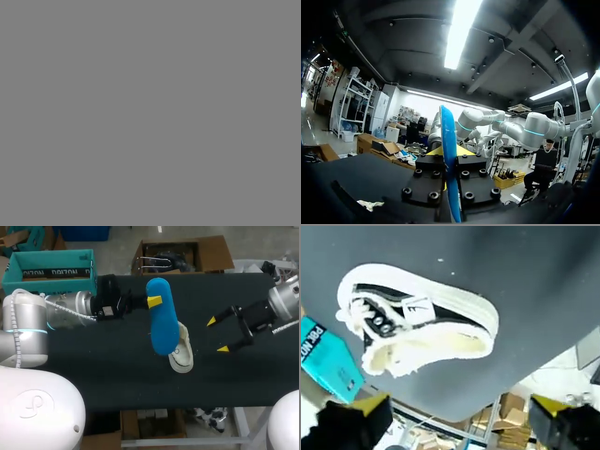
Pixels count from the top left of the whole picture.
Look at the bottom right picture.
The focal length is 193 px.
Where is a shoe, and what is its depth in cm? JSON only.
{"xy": [418, 330], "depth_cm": 20.6}
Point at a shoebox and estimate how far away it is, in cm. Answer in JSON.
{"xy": [326, 359], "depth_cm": 48.9}
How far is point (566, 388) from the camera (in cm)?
159.6
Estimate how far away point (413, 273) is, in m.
0.252
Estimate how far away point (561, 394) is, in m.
1.692
